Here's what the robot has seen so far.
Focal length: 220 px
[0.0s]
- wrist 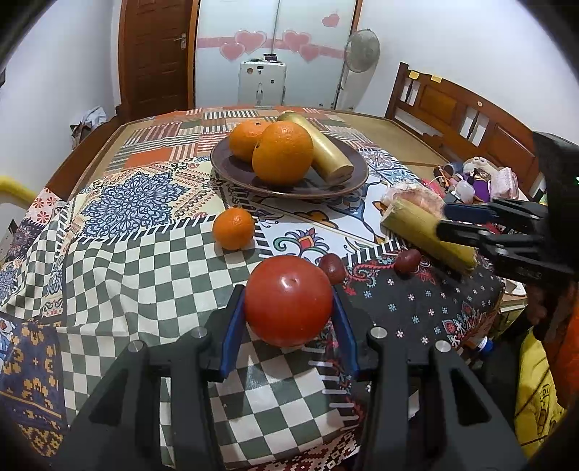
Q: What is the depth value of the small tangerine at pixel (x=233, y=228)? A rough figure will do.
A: 6 in
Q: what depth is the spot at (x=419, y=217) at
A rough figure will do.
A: 8 in
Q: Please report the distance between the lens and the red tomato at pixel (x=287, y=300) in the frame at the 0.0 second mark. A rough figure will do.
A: 4 in
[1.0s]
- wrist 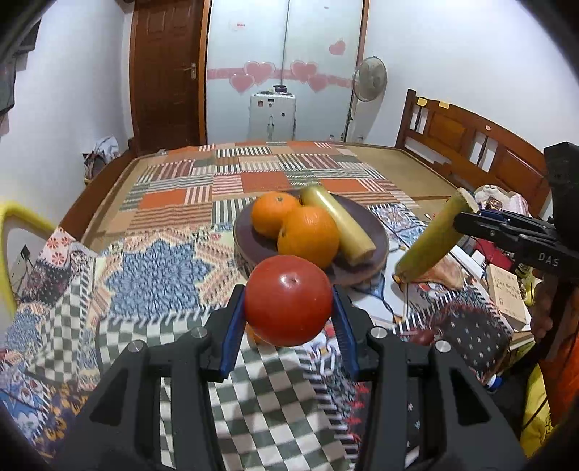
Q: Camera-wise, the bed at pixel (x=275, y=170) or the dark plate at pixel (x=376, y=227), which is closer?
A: The dark plate
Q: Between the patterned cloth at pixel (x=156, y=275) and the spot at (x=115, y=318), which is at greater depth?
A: The patterned cloth at pixel (x=156, y=275)
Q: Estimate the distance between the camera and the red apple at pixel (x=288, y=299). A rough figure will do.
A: 4 in
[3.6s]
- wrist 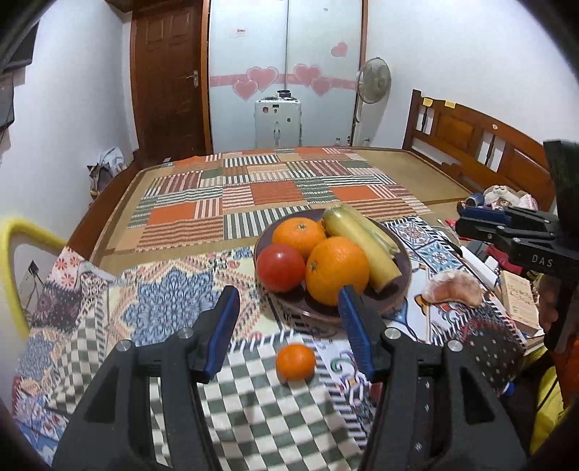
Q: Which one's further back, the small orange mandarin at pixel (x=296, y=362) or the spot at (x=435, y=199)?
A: The spot at (x=435, y=199)
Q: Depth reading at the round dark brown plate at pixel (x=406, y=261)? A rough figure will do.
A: 10 in
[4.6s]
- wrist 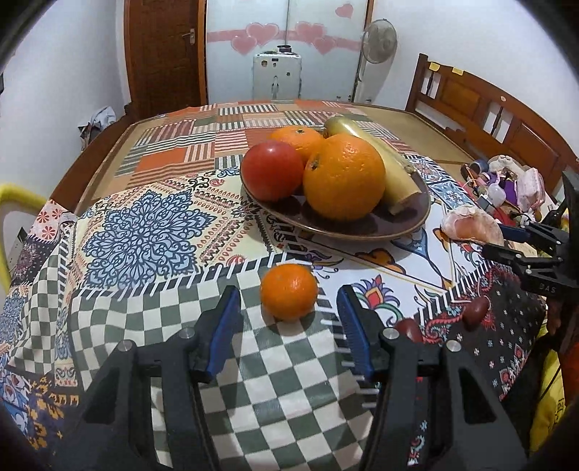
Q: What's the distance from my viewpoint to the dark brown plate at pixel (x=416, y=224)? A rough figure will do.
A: 6 in
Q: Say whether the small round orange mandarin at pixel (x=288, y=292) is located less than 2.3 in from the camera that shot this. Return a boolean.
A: False
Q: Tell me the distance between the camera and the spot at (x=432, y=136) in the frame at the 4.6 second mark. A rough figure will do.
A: 42 in
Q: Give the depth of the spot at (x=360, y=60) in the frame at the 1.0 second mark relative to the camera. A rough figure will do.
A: 67 in
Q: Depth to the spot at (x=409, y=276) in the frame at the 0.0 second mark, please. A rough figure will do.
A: 7 in
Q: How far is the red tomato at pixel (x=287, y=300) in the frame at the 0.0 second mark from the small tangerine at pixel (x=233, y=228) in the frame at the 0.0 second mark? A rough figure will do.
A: 3 in
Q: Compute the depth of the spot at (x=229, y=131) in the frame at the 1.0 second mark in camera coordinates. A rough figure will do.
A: 75 in
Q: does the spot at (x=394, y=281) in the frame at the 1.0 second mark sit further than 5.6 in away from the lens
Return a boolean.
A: True
